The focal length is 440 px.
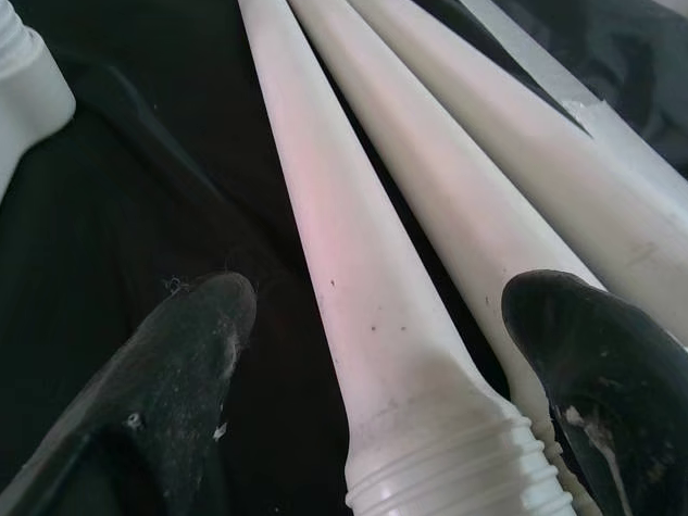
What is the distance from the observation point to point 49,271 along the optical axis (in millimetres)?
139

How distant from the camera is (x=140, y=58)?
21.7cm

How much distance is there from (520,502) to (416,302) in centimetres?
5.5

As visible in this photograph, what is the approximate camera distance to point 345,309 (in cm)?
12.4

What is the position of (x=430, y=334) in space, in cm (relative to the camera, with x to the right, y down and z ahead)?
(2.3, 2.0, 11.5)

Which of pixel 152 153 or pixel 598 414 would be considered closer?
pixel 598 414

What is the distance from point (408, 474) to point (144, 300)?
3.75 inches

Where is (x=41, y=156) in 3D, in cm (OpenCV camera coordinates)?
(-11.8, -3.9, 17.0)

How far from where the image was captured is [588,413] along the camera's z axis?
0.221 feet

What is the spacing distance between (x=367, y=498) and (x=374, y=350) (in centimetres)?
3.5

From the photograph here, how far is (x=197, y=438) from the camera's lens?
68 mm

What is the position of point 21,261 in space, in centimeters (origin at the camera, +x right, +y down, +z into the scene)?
(-10.3, 0.1, 14.0)

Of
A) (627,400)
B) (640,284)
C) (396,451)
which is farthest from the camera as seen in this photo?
(640,284)

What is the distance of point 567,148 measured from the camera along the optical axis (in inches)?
6.42

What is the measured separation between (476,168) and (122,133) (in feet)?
0.47

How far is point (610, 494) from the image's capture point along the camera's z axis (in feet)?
0.21

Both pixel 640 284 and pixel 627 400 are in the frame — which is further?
pixel 640 284

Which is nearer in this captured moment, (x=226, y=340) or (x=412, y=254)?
(x=226, y=340)

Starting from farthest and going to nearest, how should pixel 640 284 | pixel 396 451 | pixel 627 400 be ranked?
pixel 640 284 → pixel 396 451 → pixel 627 400

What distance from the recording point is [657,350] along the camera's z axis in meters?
0.06

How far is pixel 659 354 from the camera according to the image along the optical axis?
0.06m

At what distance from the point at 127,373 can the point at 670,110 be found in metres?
0.27

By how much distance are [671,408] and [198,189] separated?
0.506 ft
